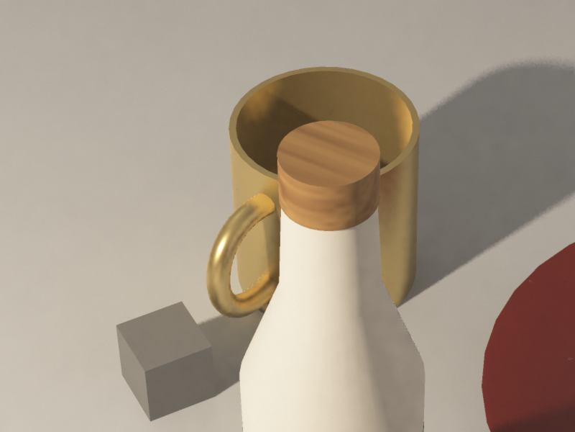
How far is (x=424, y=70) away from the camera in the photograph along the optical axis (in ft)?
3.164

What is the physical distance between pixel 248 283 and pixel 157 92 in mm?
157

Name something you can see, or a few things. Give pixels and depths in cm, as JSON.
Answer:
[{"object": "cube", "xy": [166, 361], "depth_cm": 77.7}]

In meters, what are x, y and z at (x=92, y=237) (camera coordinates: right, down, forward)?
(-0.089, 0.010, 0.878)

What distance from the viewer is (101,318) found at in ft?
2.752

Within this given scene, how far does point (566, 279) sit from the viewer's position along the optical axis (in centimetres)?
82.5

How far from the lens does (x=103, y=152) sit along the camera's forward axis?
923mm

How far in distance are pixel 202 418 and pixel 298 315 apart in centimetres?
21.8

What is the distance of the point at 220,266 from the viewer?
77.8cm

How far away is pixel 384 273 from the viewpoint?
0.818m

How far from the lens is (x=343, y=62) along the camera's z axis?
97.1cm

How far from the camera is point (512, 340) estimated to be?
797 mm

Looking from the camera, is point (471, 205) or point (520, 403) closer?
point (520, 403)

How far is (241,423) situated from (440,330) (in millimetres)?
100

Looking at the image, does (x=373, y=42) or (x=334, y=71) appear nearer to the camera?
(x=334, y=71)

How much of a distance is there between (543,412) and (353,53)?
10.54 inches

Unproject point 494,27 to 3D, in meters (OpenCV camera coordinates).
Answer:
(0.106, -0.097, 0.989)

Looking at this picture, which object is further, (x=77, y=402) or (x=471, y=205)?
(x=471, y=205)
